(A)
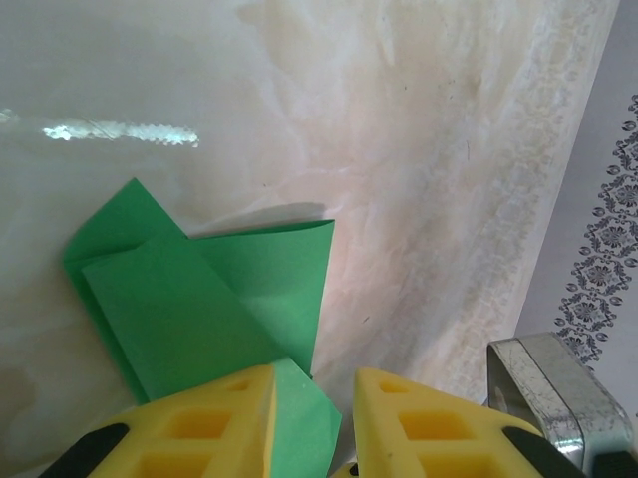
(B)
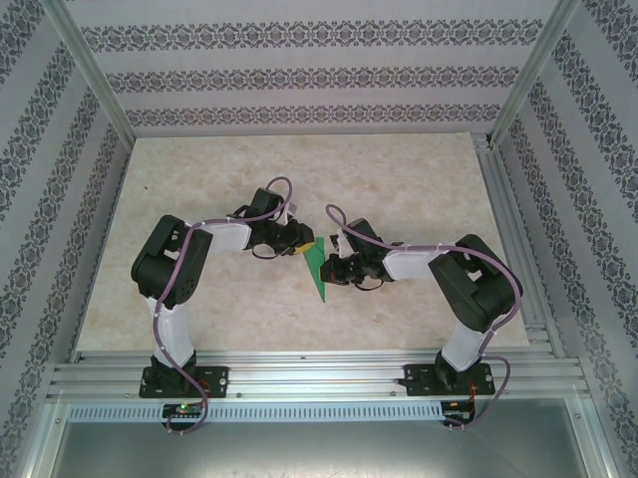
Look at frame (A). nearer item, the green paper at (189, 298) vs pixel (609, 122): The green paper at (189, 298).
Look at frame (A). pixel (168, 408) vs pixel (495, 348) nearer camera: Pixel (168, 408).
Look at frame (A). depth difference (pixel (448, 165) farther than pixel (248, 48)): 104 mm.
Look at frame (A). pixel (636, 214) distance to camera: 536 mm.
